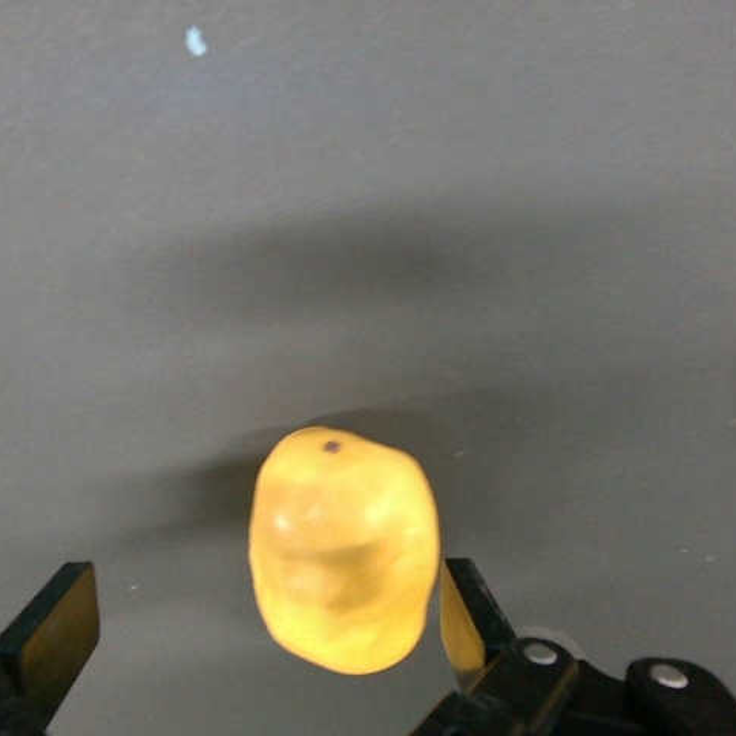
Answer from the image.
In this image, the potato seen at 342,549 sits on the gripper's right.
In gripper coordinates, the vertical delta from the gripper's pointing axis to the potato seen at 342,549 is 1.5 cm up.
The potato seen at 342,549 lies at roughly 16.2 cm from the camera.
